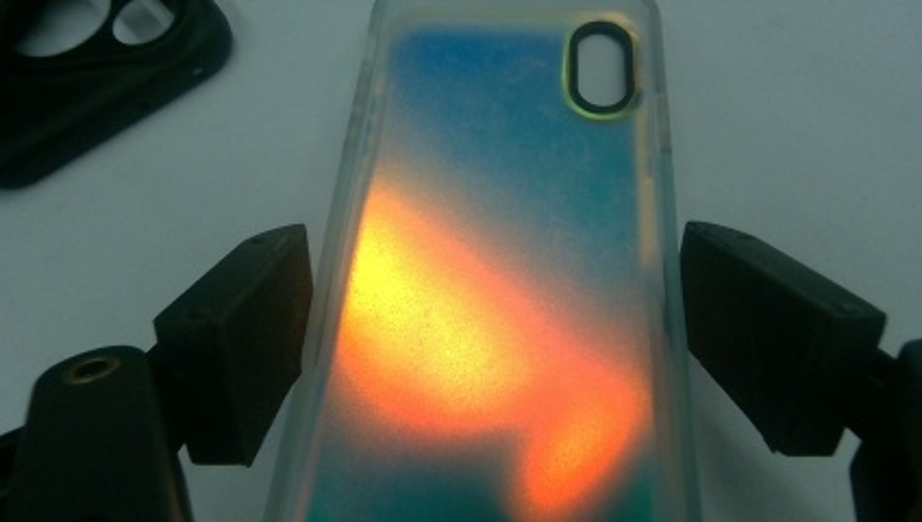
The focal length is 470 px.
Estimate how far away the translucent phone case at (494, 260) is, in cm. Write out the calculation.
Physical span ≈ 6.7 cm
Edge pixels: (325, 260), (675, 260)
Span in pixels = 675 − 325 = 350 px
Depth = focal length × physical span / span in pixels = 470 × 6.7 / 350 = 9.0 cm
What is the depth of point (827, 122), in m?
0.118
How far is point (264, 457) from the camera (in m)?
0.081
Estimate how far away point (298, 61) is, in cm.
13.3
